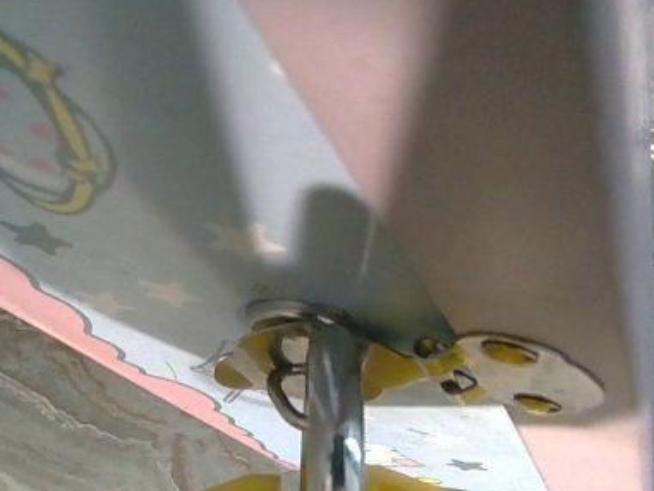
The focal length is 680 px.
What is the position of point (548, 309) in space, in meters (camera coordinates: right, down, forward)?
(0.019, 0.006, 0.058)

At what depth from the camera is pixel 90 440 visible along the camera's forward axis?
145 millimetres

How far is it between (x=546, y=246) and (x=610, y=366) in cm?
2.1

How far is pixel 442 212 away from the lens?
0.049 meters

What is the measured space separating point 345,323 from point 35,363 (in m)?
0.087

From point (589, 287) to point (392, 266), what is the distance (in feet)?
0.051

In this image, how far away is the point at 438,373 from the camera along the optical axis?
75 millimetres

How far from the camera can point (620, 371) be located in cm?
6.6

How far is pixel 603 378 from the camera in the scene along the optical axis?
0.068 meters

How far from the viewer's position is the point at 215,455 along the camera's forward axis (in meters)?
0.183

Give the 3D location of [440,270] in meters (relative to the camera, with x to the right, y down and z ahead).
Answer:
(0.009, 0.002, 0.056)

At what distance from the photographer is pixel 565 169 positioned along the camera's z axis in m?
0.043

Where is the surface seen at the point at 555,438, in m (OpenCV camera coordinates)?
(0.029, 0.025, 0.087)

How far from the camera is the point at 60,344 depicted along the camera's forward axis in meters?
0.134

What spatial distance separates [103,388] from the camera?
0.146m
